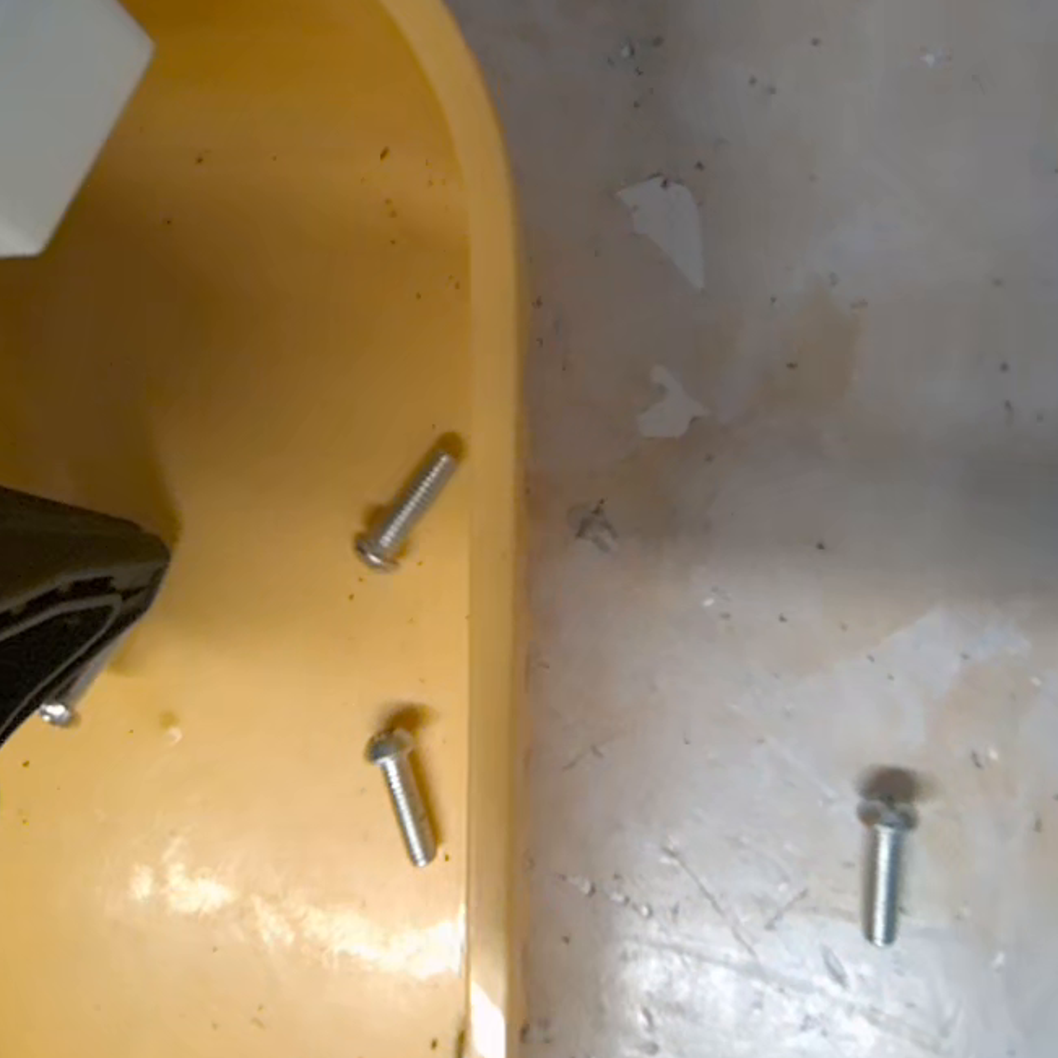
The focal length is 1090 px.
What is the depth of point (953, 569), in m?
0.177
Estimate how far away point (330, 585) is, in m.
0.202
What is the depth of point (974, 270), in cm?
17.3
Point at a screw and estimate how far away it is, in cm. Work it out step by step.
Location: (390, 748)
Edge pixels: (382, 732), (434, 857)
Span in the image = sqrt((434 - 382)^2 + (857 - 732)^2) = 135 px
Real span ≈ 2.4 cm
Distance from the camera = focal length * real span / span in the image = 1090 * 2.4 / 135 = 19.4 cm
